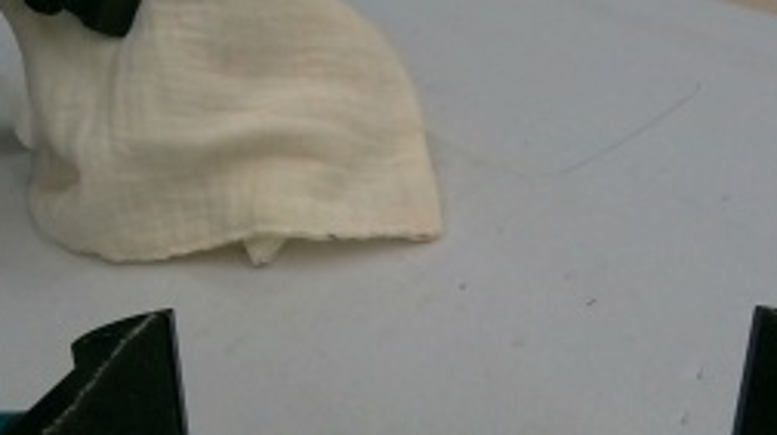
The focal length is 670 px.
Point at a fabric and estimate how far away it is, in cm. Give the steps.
Position in the image: (226, 128)
Endpoints: (33, 125), (406, 75)
Size in pixels = √((406 - 33)² + (125 - 75)²) = 376 px
Physical size ≈ 14.6 cm
Depth = focal length × physical size / size in pixels = 670 × 14.6 / 376 = 26.0 cm
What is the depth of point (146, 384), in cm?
9.1
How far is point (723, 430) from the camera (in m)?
0.189
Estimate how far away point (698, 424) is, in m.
0.191
